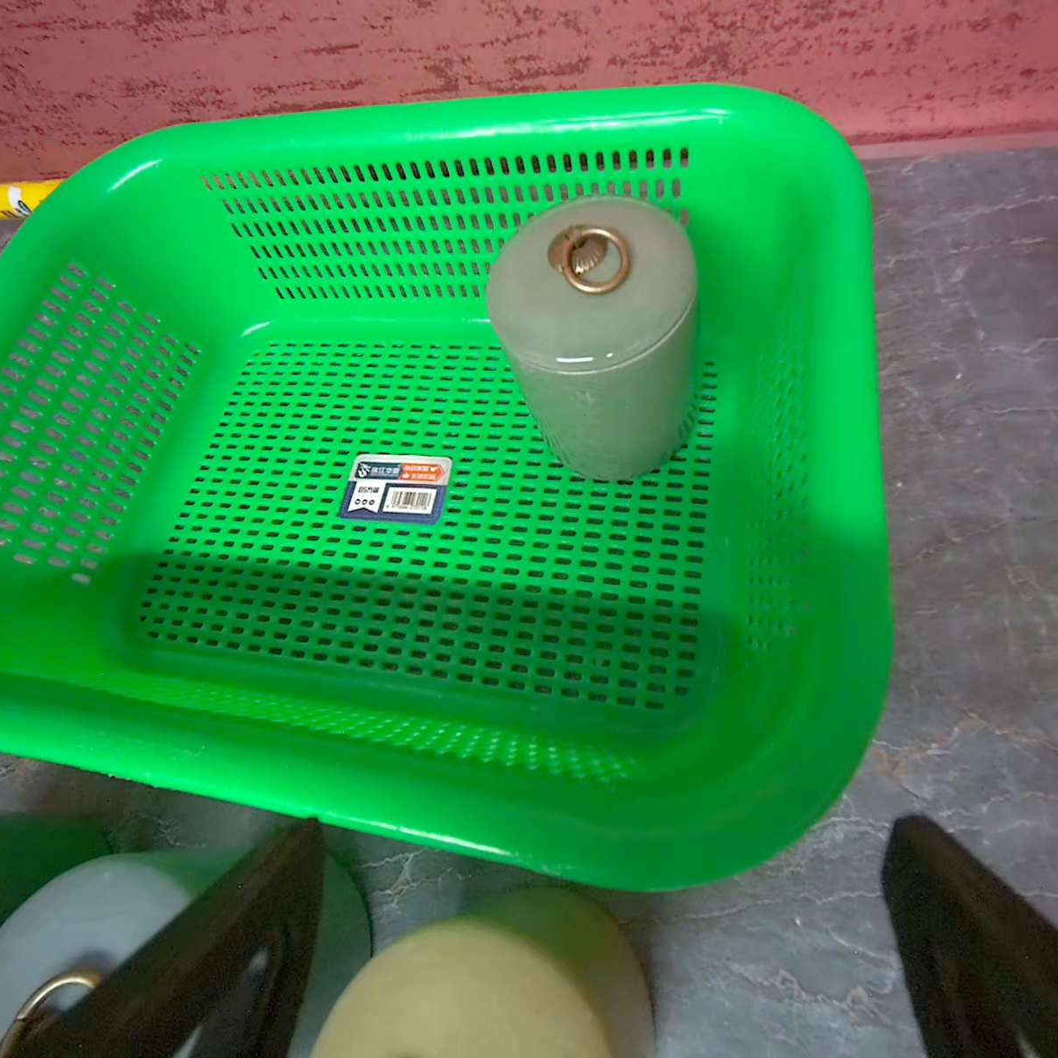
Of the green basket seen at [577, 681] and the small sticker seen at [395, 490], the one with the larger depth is the small sticker.
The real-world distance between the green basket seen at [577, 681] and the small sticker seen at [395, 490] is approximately 130 mm.
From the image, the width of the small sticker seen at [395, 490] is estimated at 33 mm.
